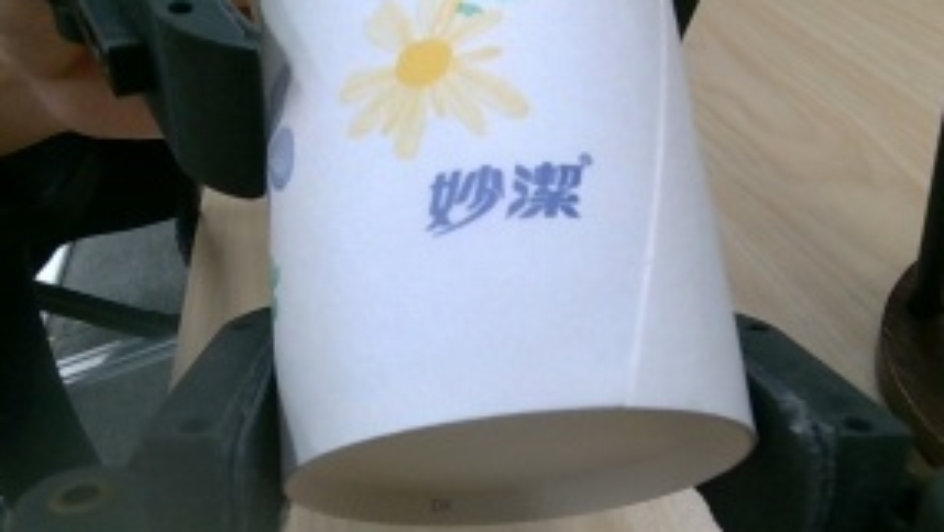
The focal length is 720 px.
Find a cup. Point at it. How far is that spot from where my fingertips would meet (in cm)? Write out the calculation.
Where the fingertips would meet: at (487, 354), depth ≈ 11.2 cm
Cup: at (513, 368), depth ≈ 5.7 cm
Forward = object depth − fingertip depth = 5.7 − 11.2 = -5.5 cm
Right of the fingertips ≈ -0.2 cm
Down from the fingertips ≈ -0.2 cm
Straight-line distance = √(forward² + right² + down²) = √((-5.5)² + (-0.2)² + (-0.2)²) = 5.5 cm
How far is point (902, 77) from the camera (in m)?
0.276
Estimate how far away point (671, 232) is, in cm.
6.3
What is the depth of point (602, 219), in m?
0.060
